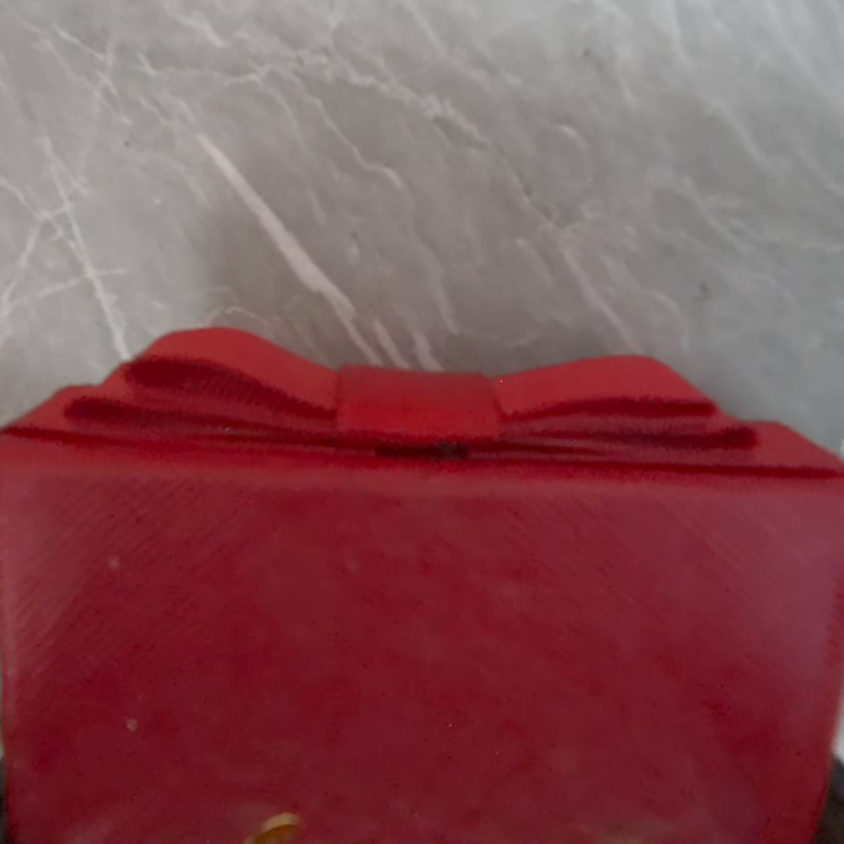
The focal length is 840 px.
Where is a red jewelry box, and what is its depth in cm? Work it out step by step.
Pixel: (420, 615)
Edge pixels: (0, 703), (842, 703)
Size in the image = 842 − 0 = 842 px
Real size ≈ 7.8 cm
Distance from the camera = focal length × real size ÷ size in the image = 840 × 7.8 ÷ 842 = 7.8 cm
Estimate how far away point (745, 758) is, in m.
0.08
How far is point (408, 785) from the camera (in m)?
0.08
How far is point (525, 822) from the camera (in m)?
0.08
